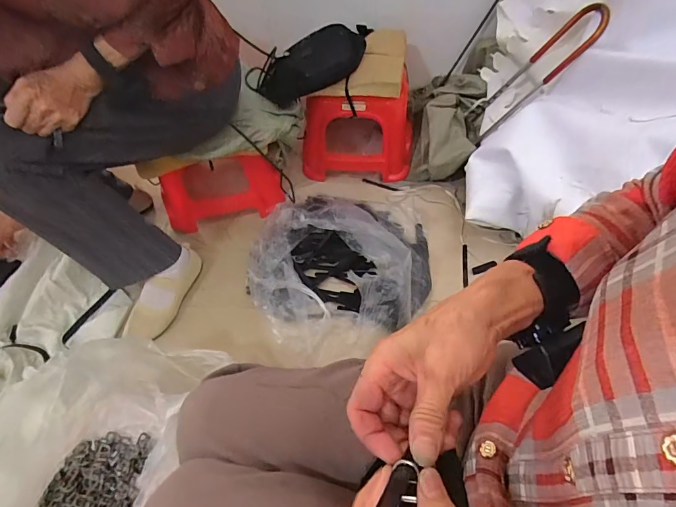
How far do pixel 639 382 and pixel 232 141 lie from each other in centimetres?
80.6

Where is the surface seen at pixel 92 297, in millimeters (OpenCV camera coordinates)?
(-569, 103, 928)

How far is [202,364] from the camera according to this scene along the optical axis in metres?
0.747

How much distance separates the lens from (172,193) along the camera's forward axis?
1.050 meters

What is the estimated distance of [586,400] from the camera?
0.211 meters

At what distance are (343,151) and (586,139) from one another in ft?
2.515

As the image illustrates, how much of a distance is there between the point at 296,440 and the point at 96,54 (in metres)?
0.616

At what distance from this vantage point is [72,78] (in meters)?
0.632

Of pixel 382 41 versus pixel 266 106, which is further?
pixel 382 41

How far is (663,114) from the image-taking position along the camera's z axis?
2.568 ft

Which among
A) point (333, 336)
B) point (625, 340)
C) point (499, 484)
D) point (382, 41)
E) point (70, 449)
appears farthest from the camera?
point (382, 41)

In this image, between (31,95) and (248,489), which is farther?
(31,95)

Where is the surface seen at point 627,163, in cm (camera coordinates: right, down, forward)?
(58.1, -18.0, 80.3)

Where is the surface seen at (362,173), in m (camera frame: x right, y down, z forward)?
(0.070, -0.233, 1.167)

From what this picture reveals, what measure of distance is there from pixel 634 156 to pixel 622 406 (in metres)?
0.804

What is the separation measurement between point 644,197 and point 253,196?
93.8 centimetres

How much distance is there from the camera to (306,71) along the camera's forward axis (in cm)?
105.7

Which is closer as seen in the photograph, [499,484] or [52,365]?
[499,484]

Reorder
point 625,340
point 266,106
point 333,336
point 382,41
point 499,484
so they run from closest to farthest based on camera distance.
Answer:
point 625,340, point 499,484, point 333,336, point 266,106, point 382,41

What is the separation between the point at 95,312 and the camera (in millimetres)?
918

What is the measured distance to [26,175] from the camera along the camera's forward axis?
0.650m

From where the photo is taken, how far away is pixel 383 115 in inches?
41.12

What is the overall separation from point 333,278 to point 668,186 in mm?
735
